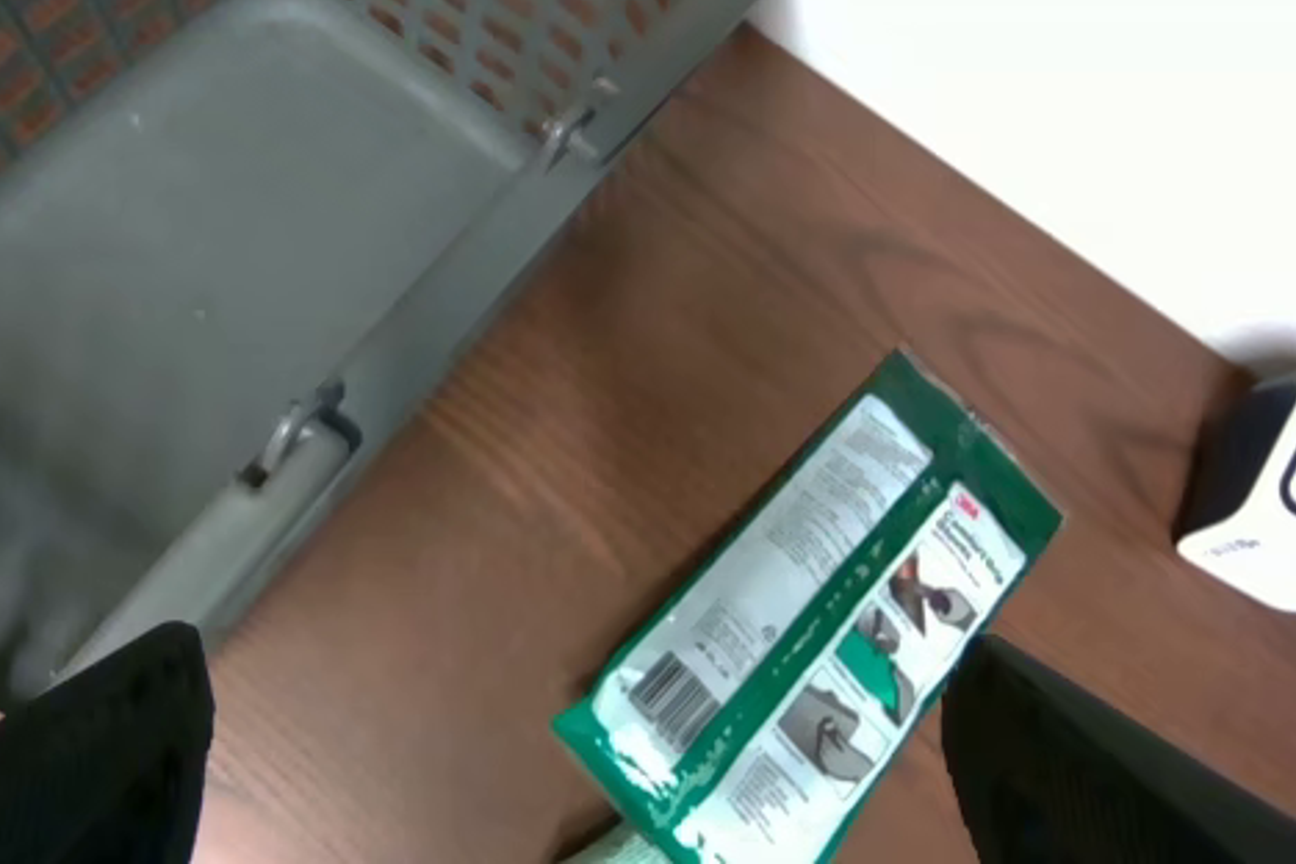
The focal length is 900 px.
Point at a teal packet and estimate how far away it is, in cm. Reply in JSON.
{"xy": [738, 726], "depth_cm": 42.5}
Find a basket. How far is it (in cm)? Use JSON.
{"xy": [167, 128], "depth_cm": 48.6}
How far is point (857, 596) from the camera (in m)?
0.468
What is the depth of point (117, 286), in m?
0.456
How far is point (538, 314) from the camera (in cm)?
50.7
